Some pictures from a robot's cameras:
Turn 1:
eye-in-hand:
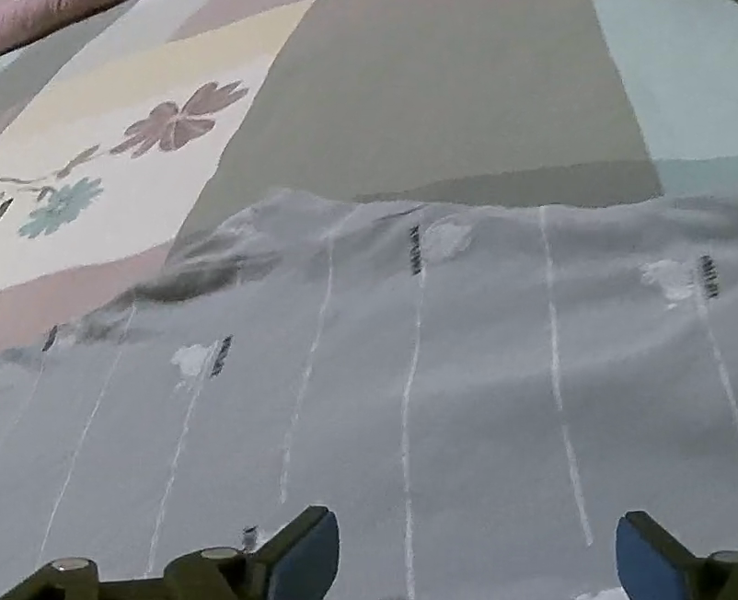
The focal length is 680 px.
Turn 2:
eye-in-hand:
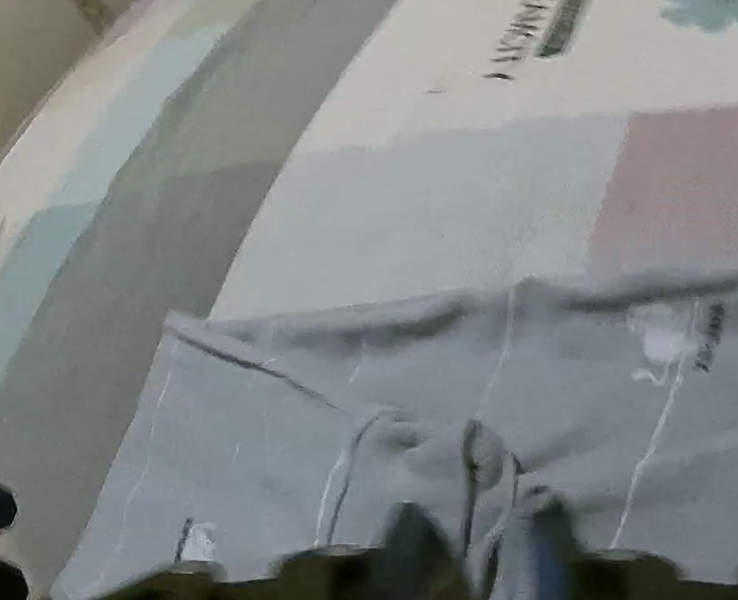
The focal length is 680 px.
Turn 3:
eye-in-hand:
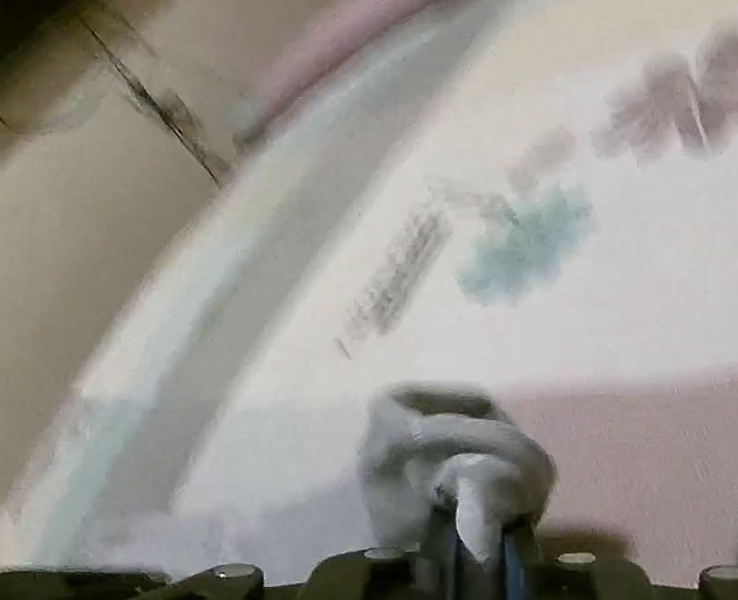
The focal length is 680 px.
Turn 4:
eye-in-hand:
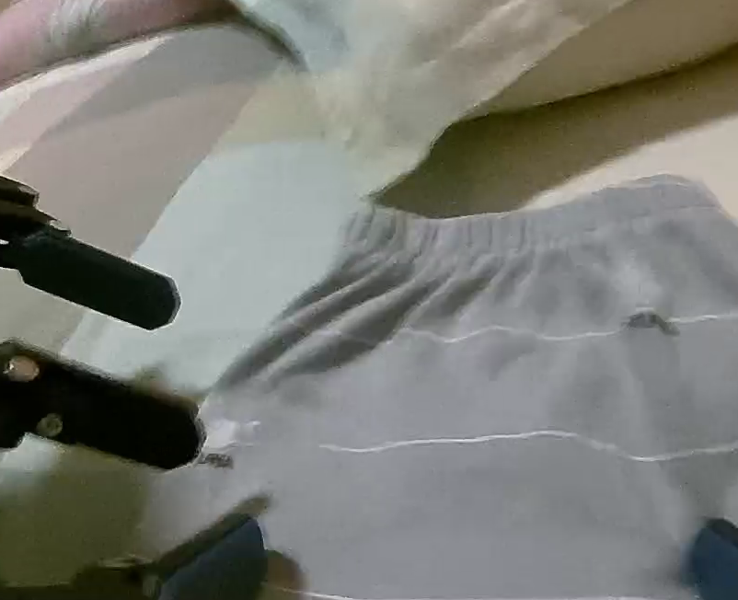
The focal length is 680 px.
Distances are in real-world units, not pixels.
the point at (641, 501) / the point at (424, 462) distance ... 60 millimeters
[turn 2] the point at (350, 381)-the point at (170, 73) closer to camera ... the point at (350, 381)
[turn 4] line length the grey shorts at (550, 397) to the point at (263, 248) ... 159 millimeters
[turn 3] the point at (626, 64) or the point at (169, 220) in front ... the point at (626, 64)
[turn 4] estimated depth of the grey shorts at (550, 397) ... 182 millimeters
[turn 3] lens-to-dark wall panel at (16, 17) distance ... 1649 millimeters
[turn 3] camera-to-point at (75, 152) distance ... 1802 millimeters
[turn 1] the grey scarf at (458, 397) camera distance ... 220 millimeters
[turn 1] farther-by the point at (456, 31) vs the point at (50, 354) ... 151 millimeters
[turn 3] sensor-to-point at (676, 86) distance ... 283 millimeters
